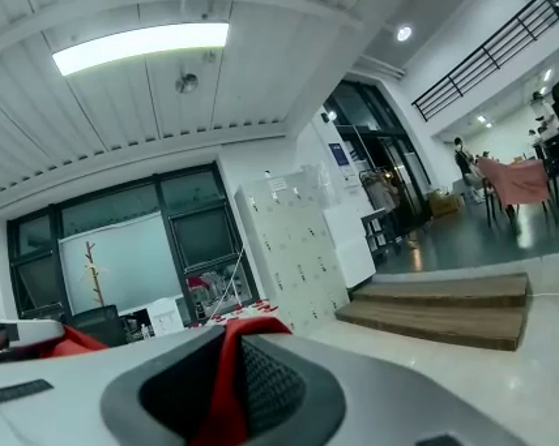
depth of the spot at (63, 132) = 117 cm
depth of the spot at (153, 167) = 225 cm
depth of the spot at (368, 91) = 542 cm
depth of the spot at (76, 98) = 100 cm
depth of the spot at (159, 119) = 187 cm
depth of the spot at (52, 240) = 153 cm
